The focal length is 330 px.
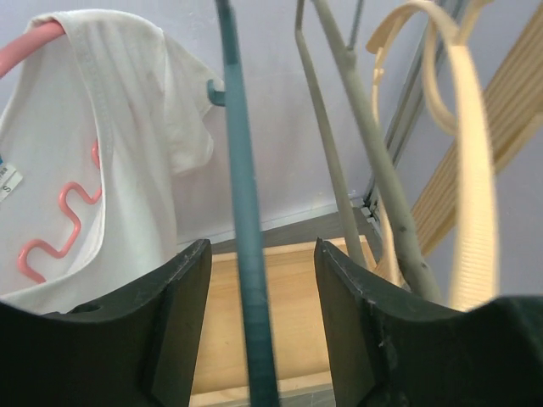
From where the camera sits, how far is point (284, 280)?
62.1 centimetres

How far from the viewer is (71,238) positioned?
0.775ft

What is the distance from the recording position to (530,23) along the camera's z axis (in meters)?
0.210

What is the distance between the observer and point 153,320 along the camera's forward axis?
77mm

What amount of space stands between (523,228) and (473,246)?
1.298ft

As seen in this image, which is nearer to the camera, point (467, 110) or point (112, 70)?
point (467, 110)

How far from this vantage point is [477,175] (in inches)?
5.55

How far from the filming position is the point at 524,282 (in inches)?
17.60

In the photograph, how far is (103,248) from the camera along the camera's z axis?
0.250 metres

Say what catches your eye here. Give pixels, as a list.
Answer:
- teal hanger (237, 170)

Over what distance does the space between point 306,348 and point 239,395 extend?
0.136m

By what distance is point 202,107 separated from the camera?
416 mm

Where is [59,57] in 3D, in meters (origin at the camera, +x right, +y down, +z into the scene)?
(-0.127, -0.092, 0.202)

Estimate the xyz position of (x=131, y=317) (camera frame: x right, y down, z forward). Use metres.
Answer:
(-0.027, 0.022, 0.065)

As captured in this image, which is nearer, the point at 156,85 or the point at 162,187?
the point at 156,85

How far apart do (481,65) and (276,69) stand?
0.272 meters

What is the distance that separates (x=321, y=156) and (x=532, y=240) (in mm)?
340

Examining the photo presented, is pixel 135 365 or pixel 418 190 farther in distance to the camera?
pixel 418 190
